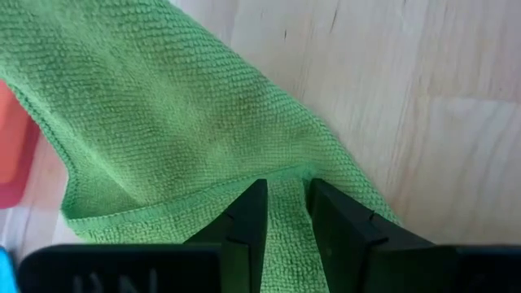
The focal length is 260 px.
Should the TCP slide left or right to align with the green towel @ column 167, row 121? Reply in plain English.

The green towel @ column 167, row 121 is positioned to the gripper's left.

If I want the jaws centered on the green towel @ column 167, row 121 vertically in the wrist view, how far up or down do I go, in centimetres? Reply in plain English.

On the wrist cam picture, the green towel @ column 167, row 121 is away from where the fingers aim, vertically, by 2.7 cm up.

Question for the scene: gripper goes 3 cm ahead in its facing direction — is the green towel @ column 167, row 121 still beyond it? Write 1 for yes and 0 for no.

0

